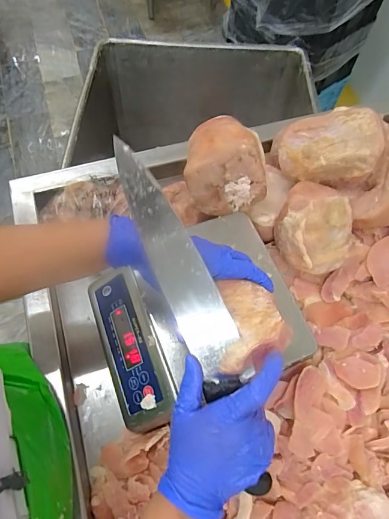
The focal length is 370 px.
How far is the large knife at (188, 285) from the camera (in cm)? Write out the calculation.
Edge pixels: (118, 137), (224, 396)
True size across the view ~ 26.8 cm
Apparent size = sqrt((224 - 118)**2 + (396 - 137)**2) = 280 px
Distance from the camera = focal length * true size / apparent size = 370 * 26.8 / 280 = 35.4 cm
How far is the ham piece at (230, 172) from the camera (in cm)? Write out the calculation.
Edge pixels: (225, 115), (225, 215)
True size across the view ~ 14.5 cm
Apparent size = 215 - 115 = 100 px
Distance from the camera = focal length * true size / apparent size = 370 * 14.5 / 100 = 53.6 cm
